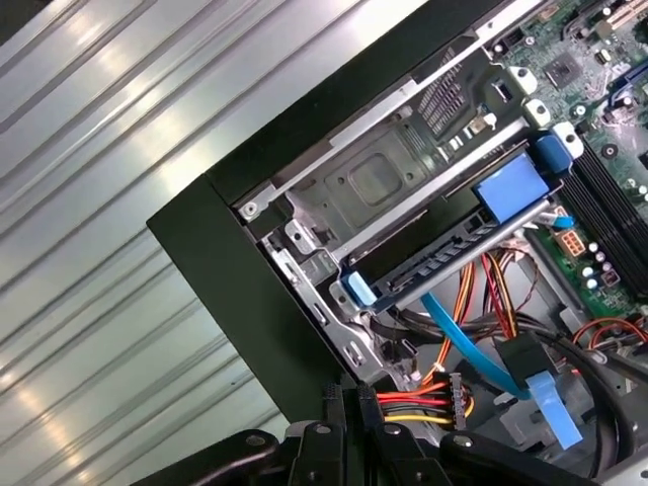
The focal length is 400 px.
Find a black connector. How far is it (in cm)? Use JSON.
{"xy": [522, 353], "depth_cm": 13.6}
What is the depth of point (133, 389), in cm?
37.4
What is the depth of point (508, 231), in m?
0.192
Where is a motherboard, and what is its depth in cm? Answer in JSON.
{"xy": [583, 50], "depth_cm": 30.7}
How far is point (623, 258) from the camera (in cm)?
30.8
